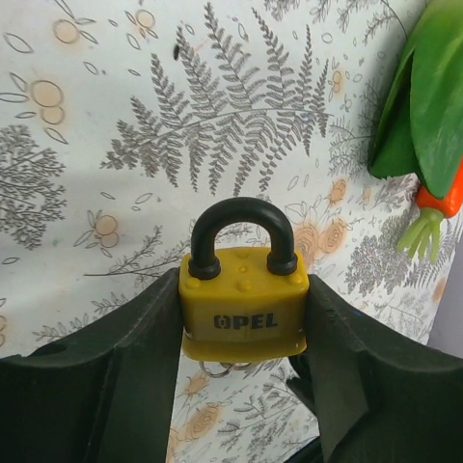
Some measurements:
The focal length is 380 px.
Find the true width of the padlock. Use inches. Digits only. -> 1.7
